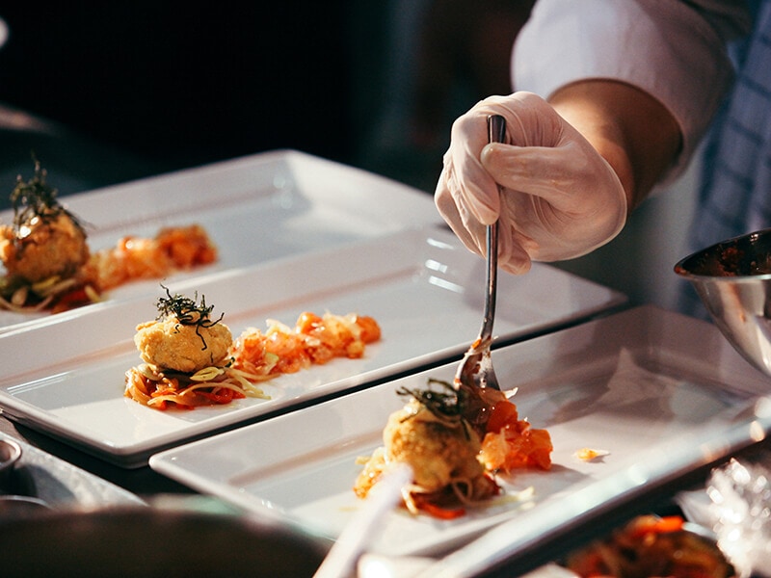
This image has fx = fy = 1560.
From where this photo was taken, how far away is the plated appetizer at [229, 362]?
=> 89.5 cm
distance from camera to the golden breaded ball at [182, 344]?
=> 88.9 cm
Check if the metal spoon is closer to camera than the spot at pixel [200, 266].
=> yes
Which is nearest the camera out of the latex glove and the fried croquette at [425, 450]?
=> the fried croquette
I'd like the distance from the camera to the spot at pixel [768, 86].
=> 112.7 cm
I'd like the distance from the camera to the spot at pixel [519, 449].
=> 79.6 cm
